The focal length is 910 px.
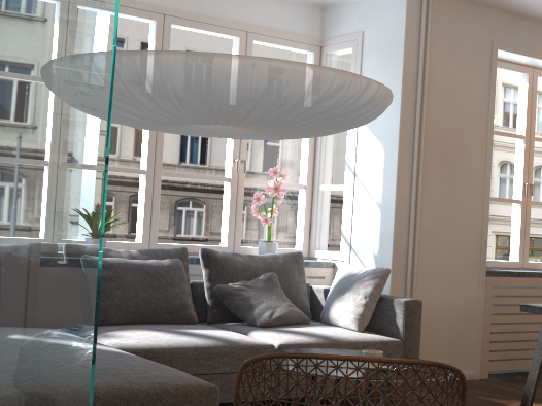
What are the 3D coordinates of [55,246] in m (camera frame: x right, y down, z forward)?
(-0.52, 0.10, 2.19)

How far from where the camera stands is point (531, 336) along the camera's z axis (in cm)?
714

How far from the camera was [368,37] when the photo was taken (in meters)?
6.67

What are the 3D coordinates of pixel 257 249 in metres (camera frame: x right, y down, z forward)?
(-0.10, 0.35, 6.80)

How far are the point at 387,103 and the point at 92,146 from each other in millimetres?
1934

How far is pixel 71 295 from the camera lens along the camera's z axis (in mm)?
2091

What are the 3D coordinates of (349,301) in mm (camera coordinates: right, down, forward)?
(499, 622, 5761)

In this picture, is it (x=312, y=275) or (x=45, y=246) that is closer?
(x=45, y=246)

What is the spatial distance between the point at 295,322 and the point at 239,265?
21.7 inches

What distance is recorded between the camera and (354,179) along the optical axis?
6.69m

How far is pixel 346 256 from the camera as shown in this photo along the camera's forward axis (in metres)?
6.70

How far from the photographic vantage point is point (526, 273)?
710 centimetres

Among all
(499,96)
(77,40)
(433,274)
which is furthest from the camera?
(499,96)

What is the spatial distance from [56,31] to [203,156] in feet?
175

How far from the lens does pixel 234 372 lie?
4943 millimetres

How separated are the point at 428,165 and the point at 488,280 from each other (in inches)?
42.0

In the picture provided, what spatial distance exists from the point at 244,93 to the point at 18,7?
3.12 feet

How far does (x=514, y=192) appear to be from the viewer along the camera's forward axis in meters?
29.0

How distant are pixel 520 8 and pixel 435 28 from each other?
2.55 ft

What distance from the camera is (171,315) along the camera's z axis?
17.7ft

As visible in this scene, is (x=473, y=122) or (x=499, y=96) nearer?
(x=473, y=122)

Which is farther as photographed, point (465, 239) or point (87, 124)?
point (465, 239)

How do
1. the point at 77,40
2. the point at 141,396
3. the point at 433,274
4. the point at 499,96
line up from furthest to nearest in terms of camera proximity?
1. the point at 499,96
2. the point at 433,274
3. the point at 141,396
4. the point at 77,40
